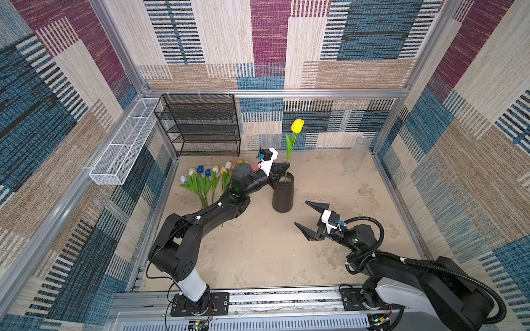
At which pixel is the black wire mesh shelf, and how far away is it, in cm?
(196, 128), 113.9 cm
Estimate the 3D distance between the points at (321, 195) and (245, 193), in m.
0.505
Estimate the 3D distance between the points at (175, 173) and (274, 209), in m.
0.591
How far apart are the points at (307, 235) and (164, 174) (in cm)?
86.1
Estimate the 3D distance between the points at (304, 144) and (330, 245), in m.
0.611
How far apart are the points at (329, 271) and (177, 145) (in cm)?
102.4
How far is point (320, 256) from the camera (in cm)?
85.8
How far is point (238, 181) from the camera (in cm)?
63.5
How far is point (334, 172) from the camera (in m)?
1.149
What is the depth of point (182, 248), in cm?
46.2
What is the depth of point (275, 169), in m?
0.728
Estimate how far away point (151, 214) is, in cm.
101.2
